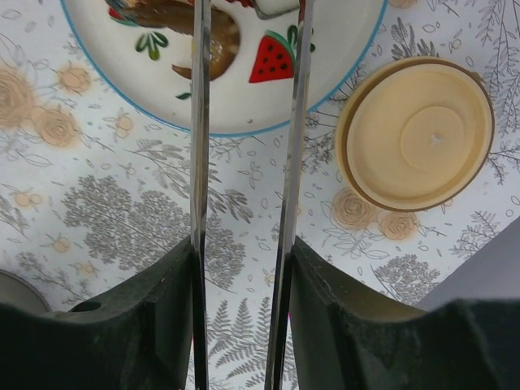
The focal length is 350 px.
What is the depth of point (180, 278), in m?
0.102
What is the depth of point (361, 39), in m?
0.228
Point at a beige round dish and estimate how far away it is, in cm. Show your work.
Location: (416, 121)
Opposite edges: (379, 206), (449, 61)
Apparent size = √((449 - 379)² + (206 - 61)²) = 161 px
Physical size ≈ 11.1 cm
Distance = focal length · physical size / apparent size = 350 · 11.1 / 161 = 24.1 cm
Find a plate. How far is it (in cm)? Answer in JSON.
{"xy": [133, 53], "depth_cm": 23.6}
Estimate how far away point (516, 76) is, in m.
0.255
